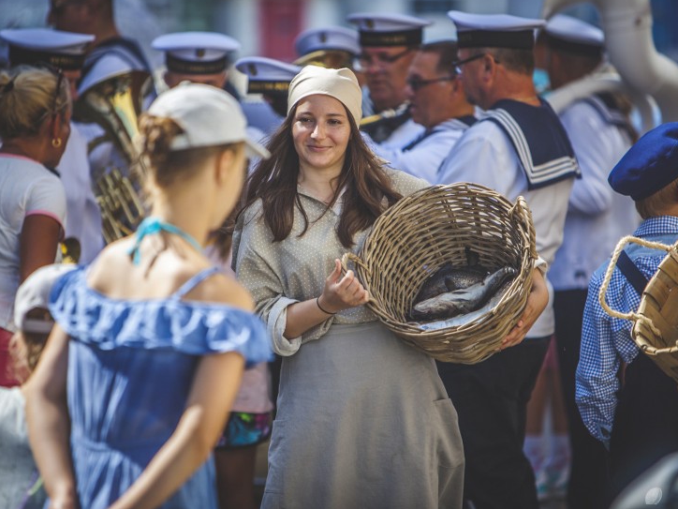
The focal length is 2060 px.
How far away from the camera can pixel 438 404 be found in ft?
21.1

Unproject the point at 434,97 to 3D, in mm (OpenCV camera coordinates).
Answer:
(457, -752, 9903)

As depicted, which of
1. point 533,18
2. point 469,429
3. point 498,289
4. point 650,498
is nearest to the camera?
point 650,498

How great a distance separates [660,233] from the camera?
6510 millimetres

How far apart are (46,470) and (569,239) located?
5.61 meters

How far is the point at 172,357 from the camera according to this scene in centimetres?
433

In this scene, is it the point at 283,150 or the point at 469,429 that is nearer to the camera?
the point at 283,150

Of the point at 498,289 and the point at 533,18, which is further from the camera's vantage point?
the point at 533,18

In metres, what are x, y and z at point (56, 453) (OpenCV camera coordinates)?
(-0.63, 0.45, 4.62)

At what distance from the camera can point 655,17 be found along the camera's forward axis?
16641mm

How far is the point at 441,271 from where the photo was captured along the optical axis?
6541 mm

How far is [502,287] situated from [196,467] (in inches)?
83.0

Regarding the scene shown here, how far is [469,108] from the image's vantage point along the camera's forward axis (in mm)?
10082

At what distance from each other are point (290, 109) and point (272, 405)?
8.63ft

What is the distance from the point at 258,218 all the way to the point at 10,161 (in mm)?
1083

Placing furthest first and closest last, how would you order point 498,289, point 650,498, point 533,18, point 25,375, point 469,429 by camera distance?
1. point 533,18
2. point 469,429
3. point 498,289
4. point 25,375
5. point 650,498

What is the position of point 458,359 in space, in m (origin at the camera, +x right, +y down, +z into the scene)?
(0.35, 0.30, 5.96)

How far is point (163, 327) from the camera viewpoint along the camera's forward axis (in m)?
4.27

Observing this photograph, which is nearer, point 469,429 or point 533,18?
point 469,429

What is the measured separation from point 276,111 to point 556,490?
7.97ft

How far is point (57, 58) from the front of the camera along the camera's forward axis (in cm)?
951

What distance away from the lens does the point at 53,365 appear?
4.68 m

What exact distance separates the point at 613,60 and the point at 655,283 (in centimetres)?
447
